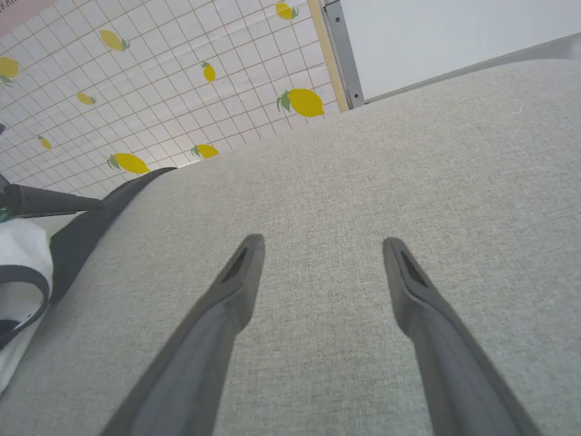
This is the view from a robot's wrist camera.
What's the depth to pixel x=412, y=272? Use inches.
~3.6 inches
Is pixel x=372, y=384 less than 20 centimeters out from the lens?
Yes
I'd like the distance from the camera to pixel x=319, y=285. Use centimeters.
~16.7 centimeters
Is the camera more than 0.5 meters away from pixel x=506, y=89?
No
